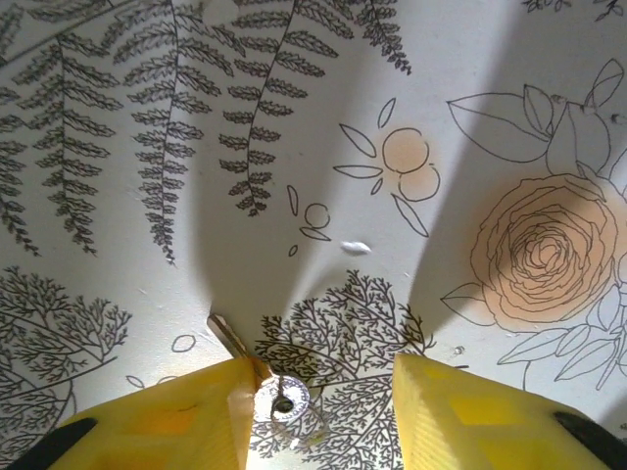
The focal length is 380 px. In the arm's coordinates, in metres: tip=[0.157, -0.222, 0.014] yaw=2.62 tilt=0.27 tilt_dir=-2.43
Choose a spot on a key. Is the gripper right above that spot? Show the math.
Key: pixel (297, 393)
Spot straight below the gripper: (323, 369)
Offset right in the image ≈ -0.008 m
Offset up in the image ≈ -0.007 m
Image right, in the arm's axes = (cos(yaw), sin(yaw)) = (cos(2.62), sin(2.62)) = (-0.867, 0.498)
Image up, in the arm's axes = (-sin(yaw), cos(yaw)) = (-0.498, -0.867)
Move = offset right × image right + offset up × image up = -0.008 × (-0.867, 0.498) + (-0.007) × (-0.498, -0.867) = (0.010, 0.002) m
Target = tip + move = (0.157, -0.222) + (0.010, 0.002) = (0.167, -0.220) m
Length of the move = √(0.010² + 0.002²) = 0.010 m
Lined up (within 0.02 m)? 0.010 < 0.02, so yes
